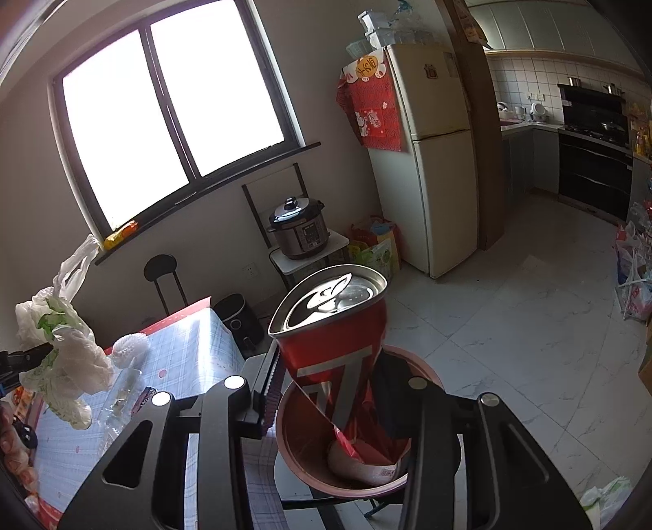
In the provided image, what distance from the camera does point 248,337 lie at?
4.708ft

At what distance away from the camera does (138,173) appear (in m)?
1.14

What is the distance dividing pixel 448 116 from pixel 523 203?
1.61 m

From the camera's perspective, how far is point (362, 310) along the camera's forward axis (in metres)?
0.08

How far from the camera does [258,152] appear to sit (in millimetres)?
1453

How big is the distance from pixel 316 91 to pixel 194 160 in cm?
86.2

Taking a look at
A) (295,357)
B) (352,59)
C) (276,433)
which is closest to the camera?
(295,357)

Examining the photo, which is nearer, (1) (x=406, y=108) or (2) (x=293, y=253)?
(1) (x=406, y=108)

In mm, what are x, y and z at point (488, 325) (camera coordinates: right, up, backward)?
(857, -282, -1091)

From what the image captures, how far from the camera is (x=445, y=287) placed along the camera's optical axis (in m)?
1.42

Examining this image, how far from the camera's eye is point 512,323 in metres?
1.03

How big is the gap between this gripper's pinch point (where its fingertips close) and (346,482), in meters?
0.35

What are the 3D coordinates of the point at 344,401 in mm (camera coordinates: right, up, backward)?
(8, -50, -86)

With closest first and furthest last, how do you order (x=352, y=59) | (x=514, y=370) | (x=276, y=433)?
(x=276, y=433) < (x=514, y=370) < (x=352, y=59)

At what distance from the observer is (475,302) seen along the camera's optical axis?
1237mm

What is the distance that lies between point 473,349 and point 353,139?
144.1 centimetres

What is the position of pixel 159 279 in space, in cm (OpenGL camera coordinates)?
(-101.9, -5.4, -130.5)

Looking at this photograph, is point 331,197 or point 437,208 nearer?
point 437,208

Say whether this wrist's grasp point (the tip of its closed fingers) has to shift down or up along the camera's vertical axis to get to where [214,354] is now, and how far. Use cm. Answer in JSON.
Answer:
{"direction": "down", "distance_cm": 13.1}

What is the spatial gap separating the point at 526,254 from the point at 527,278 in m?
0.28

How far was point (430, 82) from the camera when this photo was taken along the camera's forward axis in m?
0.89

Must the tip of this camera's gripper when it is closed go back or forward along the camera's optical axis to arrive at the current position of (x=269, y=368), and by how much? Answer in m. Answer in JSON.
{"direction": "back", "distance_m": 0.039}

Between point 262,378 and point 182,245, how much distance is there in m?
1.49

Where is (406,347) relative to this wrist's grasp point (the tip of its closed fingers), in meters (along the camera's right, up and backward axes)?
(0.410, -0.346, -1.049)

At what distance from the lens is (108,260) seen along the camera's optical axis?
3.604 feet

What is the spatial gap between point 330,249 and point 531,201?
227.0cm
